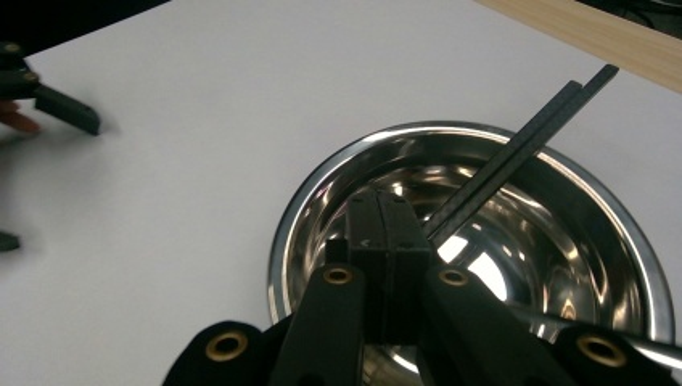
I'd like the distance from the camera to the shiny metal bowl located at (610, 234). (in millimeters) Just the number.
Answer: 131
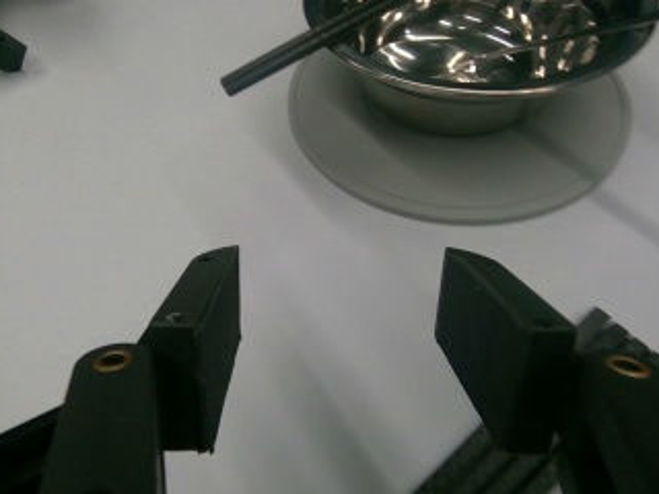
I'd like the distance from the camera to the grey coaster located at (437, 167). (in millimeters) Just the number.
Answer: 198
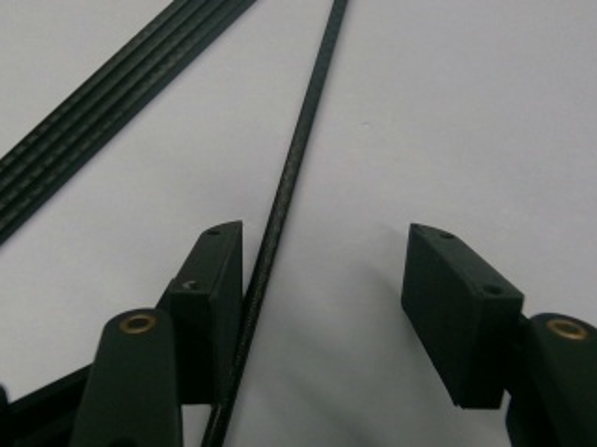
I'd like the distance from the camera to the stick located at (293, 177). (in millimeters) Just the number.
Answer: 131
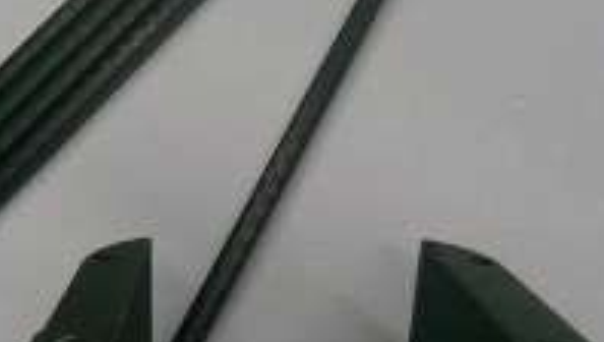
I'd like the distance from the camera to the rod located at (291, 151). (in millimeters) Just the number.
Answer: 134
